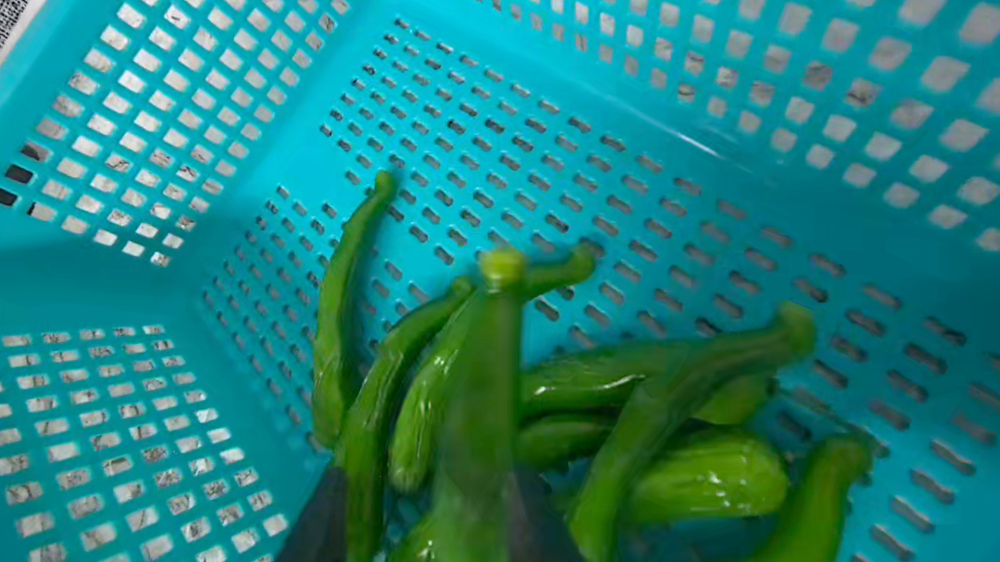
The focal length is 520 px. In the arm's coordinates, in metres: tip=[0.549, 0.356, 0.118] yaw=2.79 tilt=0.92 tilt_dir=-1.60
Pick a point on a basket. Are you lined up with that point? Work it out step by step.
Basket: pixel (746, 0)
Spot straight below the gripper: (532, 471)
Error right in the image ~ 0.078 m
Error up in the image ~ 0.113 m
Image right, in the arm's axes = (cos(yaw), sin(yaw)) = (cos(2.79), sin(2.79)) = (-0.939, 0.344)
Image up, in the arm's axes = (-sin(yaw), cos(yaw)) = (-0.344, -0.939)
Move = error right * image right + error up * image up = 0.078 * (-0.939, 0.344) + 0.113 * (-0.344, -0.939) = (-0.112, -0.079) m
Goal = tip + move = (0.549, 0.356) + (-0.112, -0.079) = (0.437, 0.277) m
Length of the move = sqrt((-0.112)**2 + (-0.079)**2) = 0.137 m
Lined up (within 0.02 m)? 0.137 >= 0.02, so no
